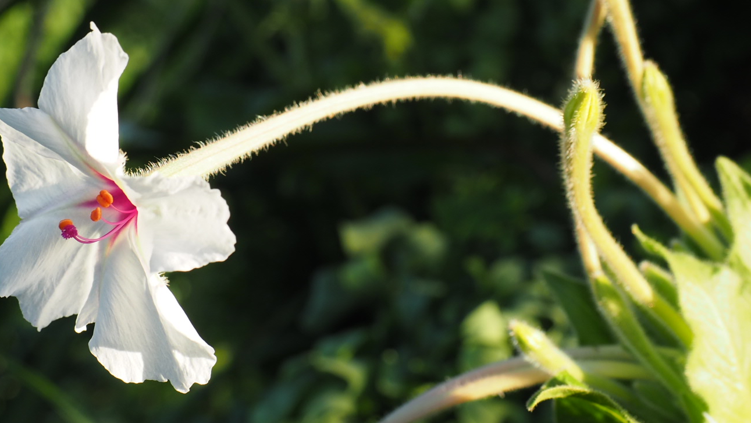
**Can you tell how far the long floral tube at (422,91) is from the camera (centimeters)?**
~15.5 centimetres

